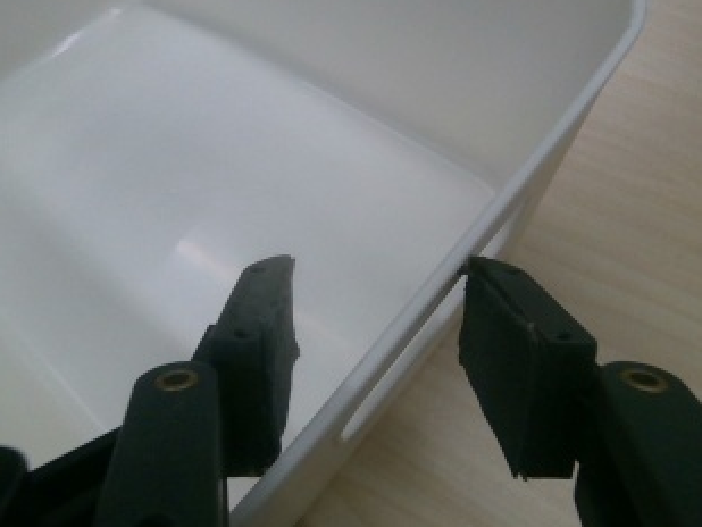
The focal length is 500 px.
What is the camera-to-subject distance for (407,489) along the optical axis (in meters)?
0.168

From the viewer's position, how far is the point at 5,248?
0.705 ft

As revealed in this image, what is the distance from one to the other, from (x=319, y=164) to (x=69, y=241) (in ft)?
0.381

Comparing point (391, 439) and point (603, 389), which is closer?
point (603, 389)

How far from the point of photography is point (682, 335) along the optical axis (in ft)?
0.596

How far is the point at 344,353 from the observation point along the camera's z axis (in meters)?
0.189

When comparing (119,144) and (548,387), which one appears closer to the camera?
(548,387)

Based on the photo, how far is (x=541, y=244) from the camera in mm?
202

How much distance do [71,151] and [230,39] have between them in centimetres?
10.0

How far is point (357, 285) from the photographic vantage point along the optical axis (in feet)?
0.652

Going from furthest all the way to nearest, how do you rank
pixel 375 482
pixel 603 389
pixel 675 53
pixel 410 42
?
pixel 675 53, pixel 410 42, pixel 375 482, pixel 603 389

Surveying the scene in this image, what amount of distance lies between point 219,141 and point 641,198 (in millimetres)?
187

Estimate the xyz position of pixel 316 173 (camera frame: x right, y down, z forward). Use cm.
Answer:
(-1.5, -4.0, 22.1)

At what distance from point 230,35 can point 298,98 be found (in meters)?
0.062

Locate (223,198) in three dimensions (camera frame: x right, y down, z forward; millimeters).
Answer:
(-57, -29, 221)

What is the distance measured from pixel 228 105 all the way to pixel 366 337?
5.36 inches

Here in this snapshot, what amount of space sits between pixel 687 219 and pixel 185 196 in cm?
21.2

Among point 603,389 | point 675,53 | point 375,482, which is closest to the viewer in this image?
point 603,389

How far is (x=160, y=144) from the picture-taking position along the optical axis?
0.236 metres

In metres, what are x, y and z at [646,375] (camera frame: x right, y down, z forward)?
(0.039, 0.015, 0.067)

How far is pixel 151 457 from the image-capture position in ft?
0.176

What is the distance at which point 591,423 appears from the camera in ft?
0.225

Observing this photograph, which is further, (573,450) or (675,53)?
(675,53)
